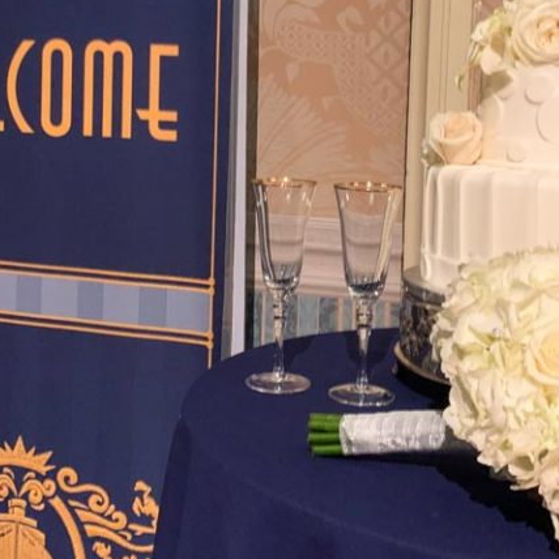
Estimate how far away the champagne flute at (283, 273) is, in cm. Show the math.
Opposite edges: (283, 177), (278, 395)
Physical size ≈ 25.3 cm
Apparent size = √((283 - 278)² + (395 - 177)²) = 218 px
Focal length ≈ 1010 px
Distance from the camera = focal length · physical size / apparent size = 1010 · 25.3 / 218 = 117.2 cm
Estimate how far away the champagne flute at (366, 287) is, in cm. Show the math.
Opposite edges: (367, 181), (362, 408)
Physical size ≈ 25.6 cm
Apparent size = √((367 - 362)² + (408 - 181)²) = 227 px
Distance from the camera = focal length · physical size / apparent size = 1010 · 25.6 / 227 = 113.9 cm
